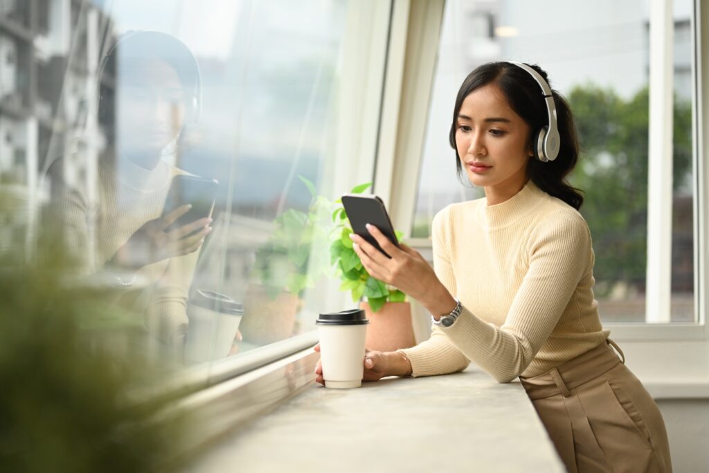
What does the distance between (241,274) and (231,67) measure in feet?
1.24

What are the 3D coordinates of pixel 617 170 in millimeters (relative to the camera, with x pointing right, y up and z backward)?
(1157, 291, -3178)

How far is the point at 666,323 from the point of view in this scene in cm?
308

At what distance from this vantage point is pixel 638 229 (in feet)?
10.6

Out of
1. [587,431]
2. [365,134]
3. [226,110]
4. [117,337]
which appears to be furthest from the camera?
[365,134]

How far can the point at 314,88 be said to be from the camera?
203 cm

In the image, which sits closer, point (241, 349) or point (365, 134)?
point (241, 349)

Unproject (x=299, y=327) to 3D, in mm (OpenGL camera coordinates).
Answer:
(-145, -239, -1906)

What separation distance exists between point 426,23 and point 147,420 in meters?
2.84

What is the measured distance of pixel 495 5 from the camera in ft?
10.2

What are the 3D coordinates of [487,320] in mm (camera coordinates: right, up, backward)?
(337, -214, -1833)

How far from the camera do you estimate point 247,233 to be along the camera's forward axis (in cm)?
139

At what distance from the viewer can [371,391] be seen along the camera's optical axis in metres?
1.42

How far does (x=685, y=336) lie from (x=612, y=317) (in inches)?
11.9

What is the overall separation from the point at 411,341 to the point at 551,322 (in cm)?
52

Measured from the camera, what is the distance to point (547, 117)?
1795 mm

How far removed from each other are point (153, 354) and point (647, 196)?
318cm

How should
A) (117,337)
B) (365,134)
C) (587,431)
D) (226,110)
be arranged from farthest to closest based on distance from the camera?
(365,134)
(587,431)
(226,110)
(117,337)

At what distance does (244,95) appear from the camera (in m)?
1.30

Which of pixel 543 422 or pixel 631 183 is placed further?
pixel 631 183

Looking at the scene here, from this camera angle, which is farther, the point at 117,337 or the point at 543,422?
the point at 543,422

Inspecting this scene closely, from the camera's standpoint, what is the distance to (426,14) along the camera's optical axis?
3.00m

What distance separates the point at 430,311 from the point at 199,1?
0.72m
